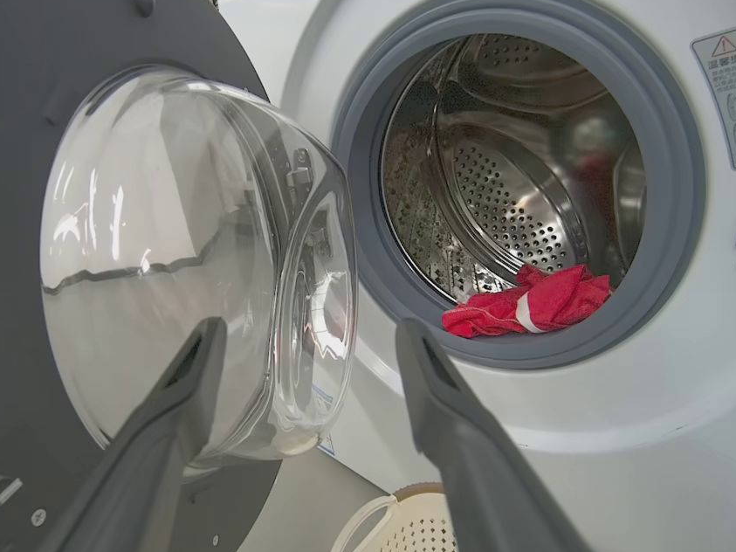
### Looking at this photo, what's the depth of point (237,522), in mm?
Looks like 340 millimeters.

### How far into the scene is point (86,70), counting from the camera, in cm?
That's 20.7 centimeters.

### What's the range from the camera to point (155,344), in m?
I'd estimate 0.215 meters.

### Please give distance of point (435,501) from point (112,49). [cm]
Best guess: 54.5 centimeters.

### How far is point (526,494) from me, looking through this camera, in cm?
It's 6.5 centimeters away.

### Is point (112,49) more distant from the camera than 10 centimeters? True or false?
true

